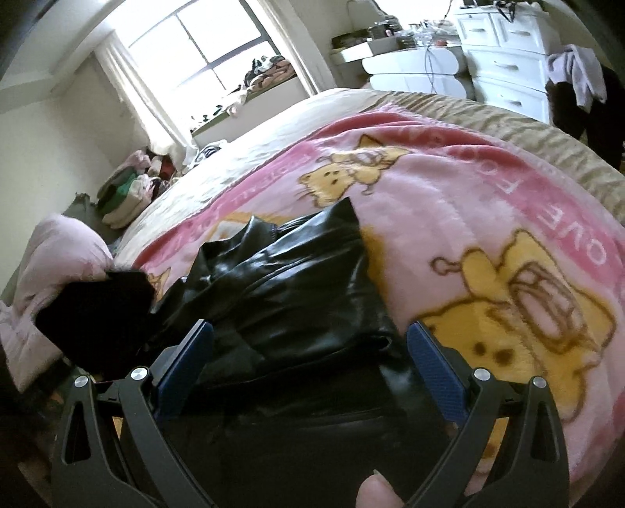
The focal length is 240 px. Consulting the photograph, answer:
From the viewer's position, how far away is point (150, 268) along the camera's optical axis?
60.0 cm

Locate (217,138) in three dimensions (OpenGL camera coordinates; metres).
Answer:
(-1.064, 1.353, -2.346)

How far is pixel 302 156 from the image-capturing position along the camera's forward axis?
1.880 ft

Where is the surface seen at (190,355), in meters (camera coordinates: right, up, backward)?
(-0.052, -0.043, -0.088)

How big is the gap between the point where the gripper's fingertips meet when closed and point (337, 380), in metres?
0.09

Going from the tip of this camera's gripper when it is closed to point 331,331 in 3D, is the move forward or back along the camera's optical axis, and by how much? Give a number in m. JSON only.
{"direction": "forward", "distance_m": 0.075}

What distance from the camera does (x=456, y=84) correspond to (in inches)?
35.49

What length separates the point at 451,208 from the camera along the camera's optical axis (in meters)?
0.25

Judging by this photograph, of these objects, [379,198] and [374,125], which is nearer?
[379,198]

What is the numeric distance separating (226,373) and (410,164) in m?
0.38

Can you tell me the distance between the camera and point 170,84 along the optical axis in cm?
209.5

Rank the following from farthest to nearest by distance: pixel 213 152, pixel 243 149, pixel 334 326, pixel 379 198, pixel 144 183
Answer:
pixel 213 152
pixel 144 183
pixel 243 149
pixel 379 198
pixel 334 326

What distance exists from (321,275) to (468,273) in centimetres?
14.7

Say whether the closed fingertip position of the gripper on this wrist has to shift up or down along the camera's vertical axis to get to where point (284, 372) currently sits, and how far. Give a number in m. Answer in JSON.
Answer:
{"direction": "down", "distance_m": 0.066}

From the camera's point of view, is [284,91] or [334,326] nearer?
[334,326]

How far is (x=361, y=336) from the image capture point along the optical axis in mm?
186

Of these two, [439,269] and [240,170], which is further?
[240,170]

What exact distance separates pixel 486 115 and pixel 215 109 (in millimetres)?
2806

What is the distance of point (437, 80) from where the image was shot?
3.345 ft

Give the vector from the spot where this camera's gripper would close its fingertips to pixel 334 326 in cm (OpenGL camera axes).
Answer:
(2.0, -2.5, -7.7)

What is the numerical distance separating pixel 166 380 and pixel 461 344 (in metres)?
0.20

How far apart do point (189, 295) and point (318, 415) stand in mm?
298

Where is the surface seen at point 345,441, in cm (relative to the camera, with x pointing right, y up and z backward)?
(2.7, -14.1, -14.3)

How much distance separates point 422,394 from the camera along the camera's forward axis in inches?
5.59

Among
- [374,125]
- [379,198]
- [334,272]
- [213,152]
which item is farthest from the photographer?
[213,152]

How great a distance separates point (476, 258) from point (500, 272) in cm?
3.0

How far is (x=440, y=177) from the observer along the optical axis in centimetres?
29.0
